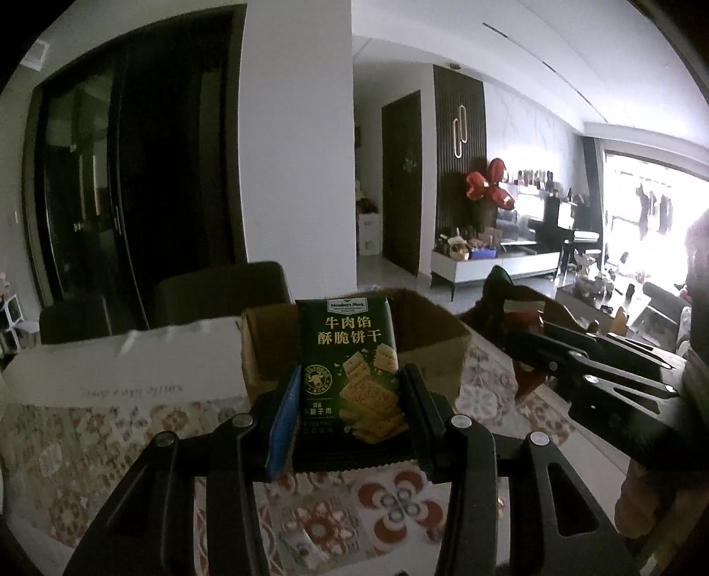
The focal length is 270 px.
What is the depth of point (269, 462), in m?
0.068
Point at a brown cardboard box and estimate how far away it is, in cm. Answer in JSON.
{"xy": [264, 343], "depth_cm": 34.2}
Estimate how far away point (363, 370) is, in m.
0.118
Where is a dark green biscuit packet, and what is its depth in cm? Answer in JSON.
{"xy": [350, 383], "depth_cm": 11.5}
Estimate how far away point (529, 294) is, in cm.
58.2
